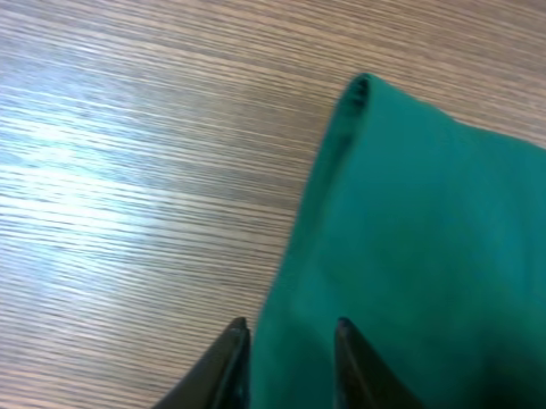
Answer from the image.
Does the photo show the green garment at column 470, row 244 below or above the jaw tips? Above.
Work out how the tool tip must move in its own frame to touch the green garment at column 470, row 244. 9.0 cm right, 2.8 cm down and 8.9 cm forward.
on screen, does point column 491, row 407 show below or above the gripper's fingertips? Below.
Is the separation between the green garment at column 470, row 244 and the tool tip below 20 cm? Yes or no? Yes.
